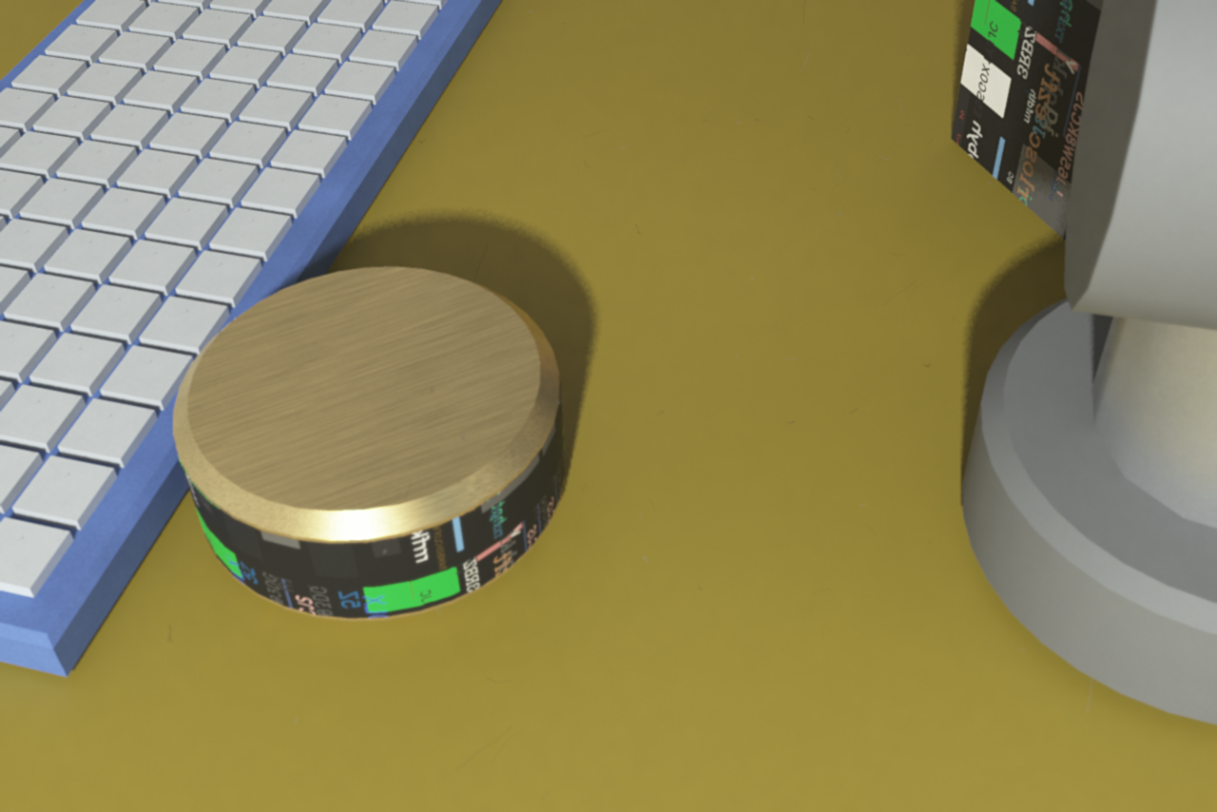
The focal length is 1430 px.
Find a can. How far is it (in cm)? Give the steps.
Pixel: (373, 442)
Edge pixels: (189, 489), (560, 397)
Size in pixels = √((560 - 189)² + (489 - 397)²) = 382 px
True size ≈ 8.1 cm
Distance from the camera = focal length · true size / size in pixels = 1430 · 8.1 / 382 = 30.3 cm
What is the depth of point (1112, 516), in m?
0.282
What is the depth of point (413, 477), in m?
0.293
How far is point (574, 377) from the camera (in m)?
0.364
